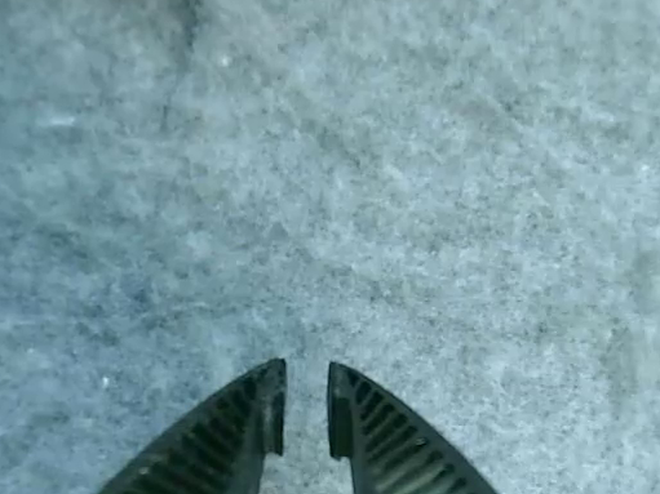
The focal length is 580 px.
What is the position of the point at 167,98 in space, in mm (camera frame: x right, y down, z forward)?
(-35, -32, 129)

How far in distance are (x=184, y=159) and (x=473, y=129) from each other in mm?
68

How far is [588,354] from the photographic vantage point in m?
0.140

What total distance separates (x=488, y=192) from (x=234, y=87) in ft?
0.209

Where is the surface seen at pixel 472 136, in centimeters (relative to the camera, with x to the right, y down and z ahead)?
(3.4, -2.7, 14.0)

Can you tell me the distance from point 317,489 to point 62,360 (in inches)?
2.37

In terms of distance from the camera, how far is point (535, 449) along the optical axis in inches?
5.34

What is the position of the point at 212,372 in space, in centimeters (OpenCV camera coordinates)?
(-2.5, 2.7, 12.5)

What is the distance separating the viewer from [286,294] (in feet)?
0.423

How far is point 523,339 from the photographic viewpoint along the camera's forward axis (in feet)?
0.452

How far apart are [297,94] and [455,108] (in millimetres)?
38

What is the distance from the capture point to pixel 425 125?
0.138 metres

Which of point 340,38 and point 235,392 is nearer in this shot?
point 235,392

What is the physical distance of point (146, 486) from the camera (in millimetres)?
84

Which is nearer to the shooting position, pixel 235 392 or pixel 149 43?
pixel 235 392

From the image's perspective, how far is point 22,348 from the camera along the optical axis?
119mm

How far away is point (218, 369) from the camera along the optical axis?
125mm

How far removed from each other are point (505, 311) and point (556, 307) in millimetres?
13

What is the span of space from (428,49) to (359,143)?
0.095ft

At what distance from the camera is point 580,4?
0.149m

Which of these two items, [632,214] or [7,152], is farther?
[632,214]
